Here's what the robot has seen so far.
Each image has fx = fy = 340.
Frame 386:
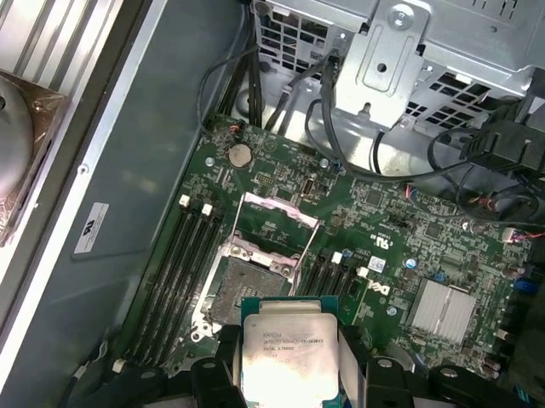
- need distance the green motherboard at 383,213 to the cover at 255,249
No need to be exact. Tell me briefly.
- Best guess: 12 centimeters.
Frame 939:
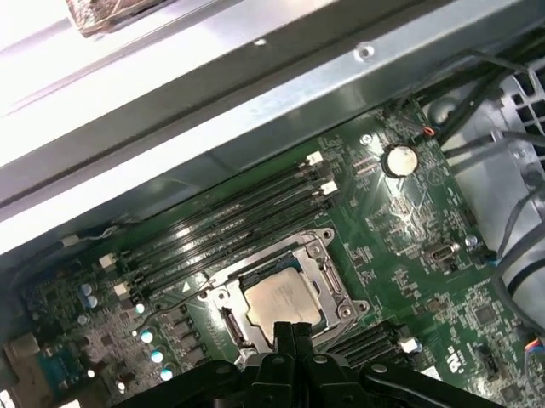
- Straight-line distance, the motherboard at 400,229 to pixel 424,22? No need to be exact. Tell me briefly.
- Roughly 17 centimeters.
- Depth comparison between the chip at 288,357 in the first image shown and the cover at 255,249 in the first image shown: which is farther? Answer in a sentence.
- The cover is deeper.
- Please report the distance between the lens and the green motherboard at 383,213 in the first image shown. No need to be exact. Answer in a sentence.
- The depth is 29 centimeters.
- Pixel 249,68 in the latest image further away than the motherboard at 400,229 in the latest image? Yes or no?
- No.
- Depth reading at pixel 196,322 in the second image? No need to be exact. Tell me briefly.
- Somewhere near 23 centimeters.
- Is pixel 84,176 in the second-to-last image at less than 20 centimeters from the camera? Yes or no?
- Yes.
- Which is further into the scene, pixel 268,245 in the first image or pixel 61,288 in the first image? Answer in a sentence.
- My answer is pixel 268,245 in the first image.
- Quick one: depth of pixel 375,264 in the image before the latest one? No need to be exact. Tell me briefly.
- 29 centimeters from the camera.
